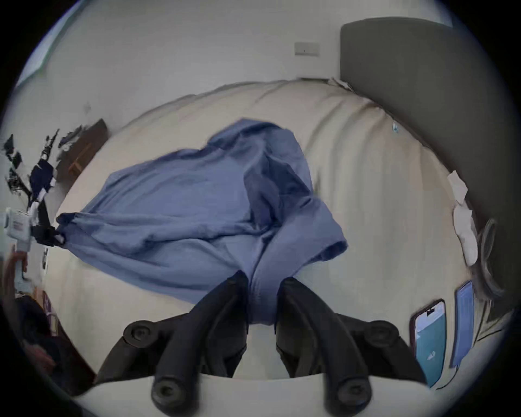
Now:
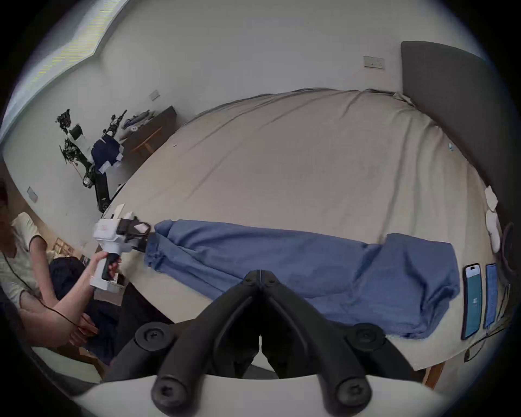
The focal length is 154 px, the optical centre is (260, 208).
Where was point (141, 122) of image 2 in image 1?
[73, 140]
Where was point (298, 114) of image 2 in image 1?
[200, 114]
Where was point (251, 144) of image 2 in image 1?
[138, 161]
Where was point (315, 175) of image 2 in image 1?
[171, 196]
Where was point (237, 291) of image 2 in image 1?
on the gripper
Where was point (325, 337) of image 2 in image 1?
on the gripper
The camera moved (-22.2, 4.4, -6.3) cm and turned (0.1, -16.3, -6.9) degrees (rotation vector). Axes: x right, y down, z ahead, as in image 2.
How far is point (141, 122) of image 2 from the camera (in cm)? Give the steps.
Same point in image 1: (73, 140)
Lens distortion: too large to triangulate
Estimated depth ~ 121.5 cm
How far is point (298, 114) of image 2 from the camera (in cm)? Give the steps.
Same point in image 1: (200, 114)
Lens distortion: too large to triangulate
Estimated depth ~ 63.8 cm
